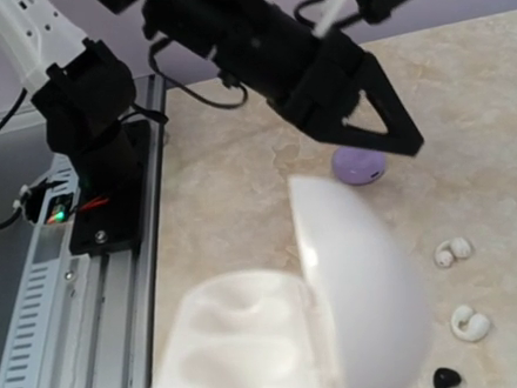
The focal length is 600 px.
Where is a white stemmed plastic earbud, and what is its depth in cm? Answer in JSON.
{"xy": [457, 248], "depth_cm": 44.7}
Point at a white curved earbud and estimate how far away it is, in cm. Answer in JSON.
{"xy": [470, 327], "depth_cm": 38.7}
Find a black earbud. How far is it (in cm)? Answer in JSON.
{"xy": [447, 378], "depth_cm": 36.1}
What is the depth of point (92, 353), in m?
0.455
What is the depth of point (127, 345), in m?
0.453
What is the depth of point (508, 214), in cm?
46.8
